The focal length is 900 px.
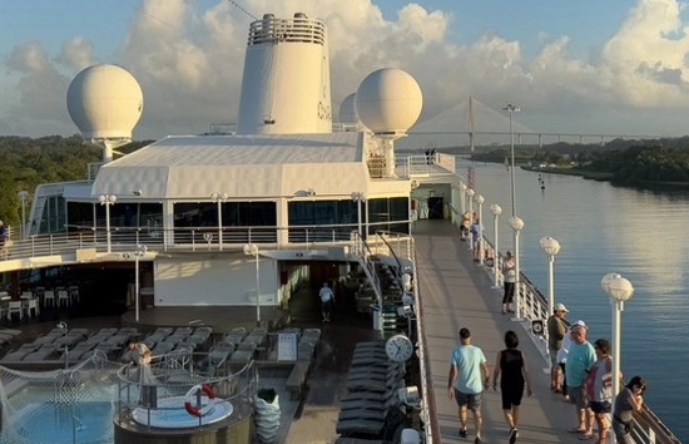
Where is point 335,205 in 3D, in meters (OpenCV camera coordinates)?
(-0.26, -0.46, 24.36)

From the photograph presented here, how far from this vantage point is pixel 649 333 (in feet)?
95.4

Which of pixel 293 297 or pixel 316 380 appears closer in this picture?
pixel 316 380

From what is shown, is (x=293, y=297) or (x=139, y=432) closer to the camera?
(x=139, y=432)

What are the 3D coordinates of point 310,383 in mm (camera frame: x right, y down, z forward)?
(-632, 2899, 16464)

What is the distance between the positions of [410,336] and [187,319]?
339 inches

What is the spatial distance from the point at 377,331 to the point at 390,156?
8989 millimetres

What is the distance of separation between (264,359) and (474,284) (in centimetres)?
434

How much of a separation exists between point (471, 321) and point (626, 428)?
6.39 meters

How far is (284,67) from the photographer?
3033 cm

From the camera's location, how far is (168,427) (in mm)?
11898

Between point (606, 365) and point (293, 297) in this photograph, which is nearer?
point (606, 365)

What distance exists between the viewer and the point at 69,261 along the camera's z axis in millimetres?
23369

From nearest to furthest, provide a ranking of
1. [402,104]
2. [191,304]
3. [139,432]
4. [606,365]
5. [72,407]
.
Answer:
[606,365]
[139,432]
[72,407]
[191,304]
[402,104]

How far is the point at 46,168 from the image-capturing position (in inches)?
2992

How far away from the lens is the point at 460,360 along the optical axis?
842 cm

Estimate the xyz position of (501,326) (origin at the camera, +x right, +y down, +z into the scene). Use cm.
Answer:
(228, 151, 1337)

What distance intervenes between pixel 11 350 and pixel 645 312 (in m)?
21.7

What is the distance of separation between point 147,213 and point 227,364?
8546mm

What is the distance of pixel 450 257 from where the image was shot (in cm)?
2160

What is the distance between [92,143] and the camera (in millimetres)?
27666

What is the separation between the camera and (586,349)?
8507 mm

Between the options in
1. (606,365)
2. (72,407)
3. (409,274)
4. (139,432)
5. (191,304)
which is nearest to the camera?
(606,365)
